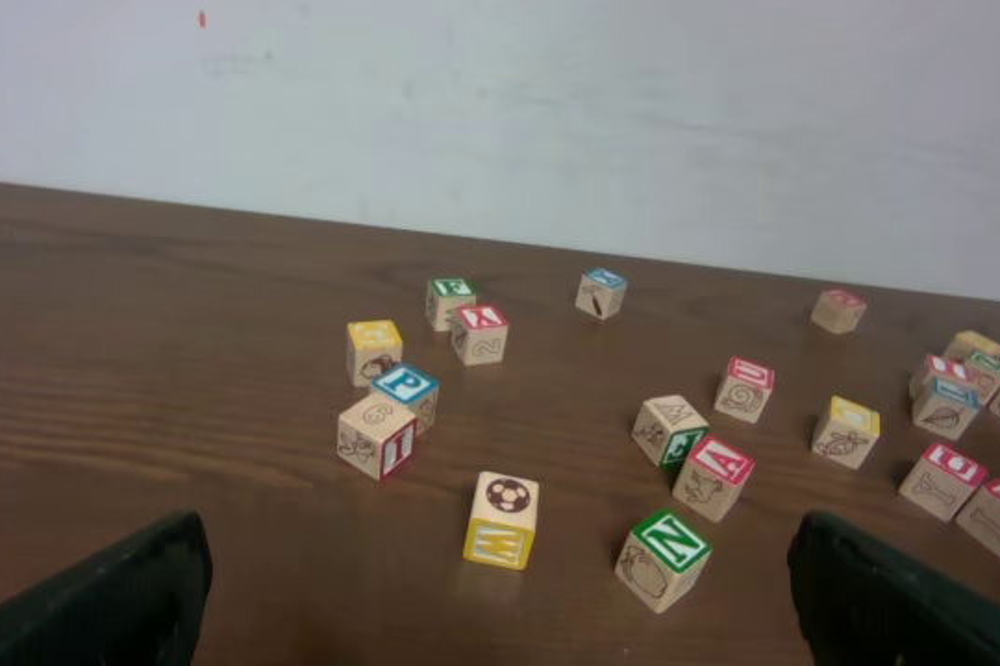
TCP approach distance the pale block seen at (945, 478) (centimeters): 21.0
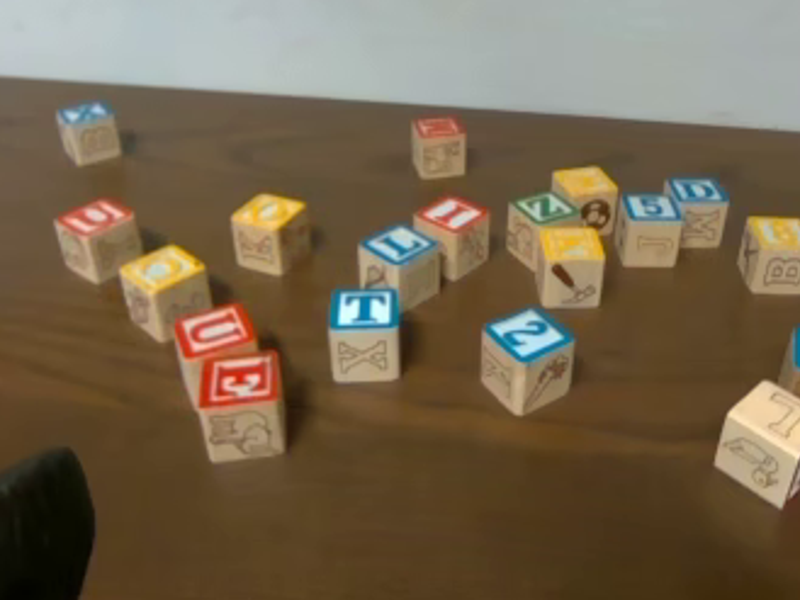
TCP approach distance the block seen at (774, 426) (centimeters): 17.0
